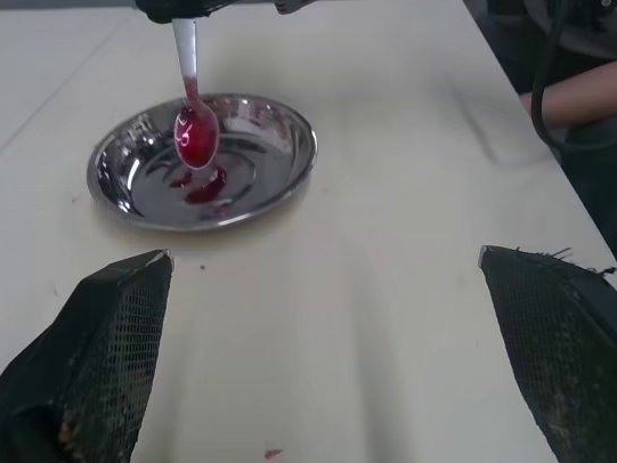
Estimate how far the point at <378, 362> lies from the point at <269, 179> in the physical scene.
About 13.0 cm, straight-line.

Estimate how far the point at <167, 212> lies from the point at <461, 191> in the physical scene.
About 17.5 cm, straight-line.

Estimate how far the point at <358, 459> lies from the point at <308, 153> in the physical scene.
About 16.9 cm, straight-line.

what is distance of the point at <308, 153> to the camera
It's roughly 27.2 cm from the lens.

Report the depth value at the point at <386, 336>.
Around 20.3 cm.

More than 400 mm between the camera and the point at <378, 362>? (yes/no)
No

